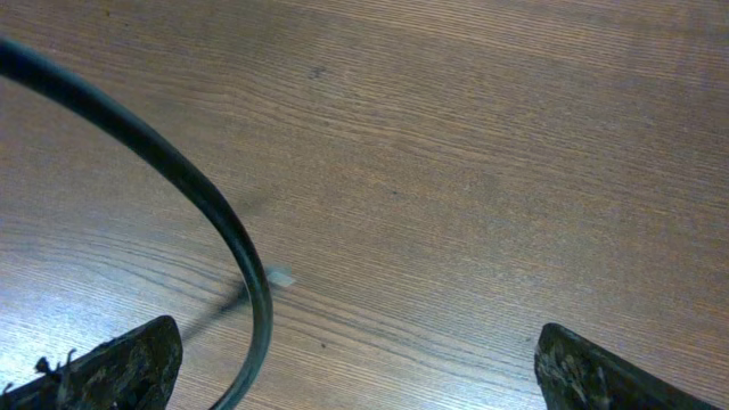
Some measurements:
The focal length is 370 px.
the spot at pixel (264,363) distance from viewpoint - 0.315m
the spot at pixel (484,272) distance from viewpoint - 0.303m
the spot at pixel (47,49) distance from viewpoint - 0.345m
the spot at pixel (122,251) distance from viewpoint - 0.330m
